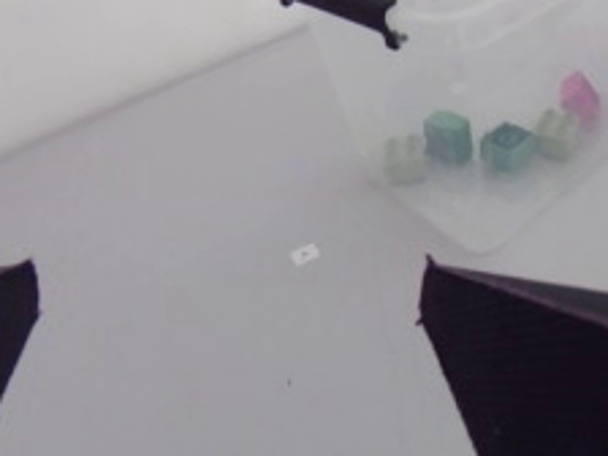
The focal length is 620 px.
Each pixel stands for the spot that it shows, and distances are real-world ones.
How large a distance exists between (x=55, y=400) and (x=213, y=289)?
0.14 meters

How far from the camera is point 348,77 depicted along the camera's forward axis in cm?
40.3

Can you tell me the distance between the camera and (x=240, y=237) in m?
0.47

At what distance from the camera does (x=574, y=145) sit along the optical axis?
0.39 meters

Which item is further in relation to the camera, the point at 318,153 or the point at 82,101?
the point at 82,101

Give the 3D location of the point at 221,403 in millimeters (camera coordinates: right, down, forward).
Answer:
(-47, 106, 359)

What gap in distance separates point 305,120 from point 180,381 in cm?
29.5

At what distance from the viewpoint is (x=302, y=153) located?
54.1 centimetres

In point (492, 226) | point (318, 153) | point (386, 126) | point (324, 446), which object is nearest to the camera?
point (324, 446)

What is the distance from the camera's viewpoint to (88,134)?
68.3 cm

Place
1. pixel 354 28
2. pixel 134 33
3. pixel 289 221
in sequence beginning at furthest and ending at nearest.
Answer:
pixel 134 33 → pixel 289 221 → pixel 354 28

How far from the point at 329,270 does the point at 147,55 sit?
419 mm

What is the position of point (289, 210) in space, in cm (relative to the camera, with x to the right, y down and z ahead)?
(-1.2, -1.4, 48.6)

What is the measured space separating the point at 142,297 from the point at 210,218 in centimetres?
9.3

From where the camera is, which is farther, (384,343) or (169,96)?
(169,96)

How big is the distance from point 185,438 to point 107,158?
369 mm

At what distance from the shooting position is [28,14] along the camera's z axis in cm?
61.6

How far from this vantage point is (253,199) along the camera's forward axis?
507mm

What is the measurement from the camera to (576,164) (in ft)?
1.34

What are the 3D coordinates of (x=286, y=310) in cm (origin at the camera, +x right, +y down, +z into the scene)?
(-1.1, 5.5, 40.5)

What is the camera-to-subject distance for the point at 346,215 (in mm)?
461

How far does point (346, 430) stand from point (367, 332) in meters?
0.07

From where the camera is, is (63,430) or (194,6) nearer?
(63,430)
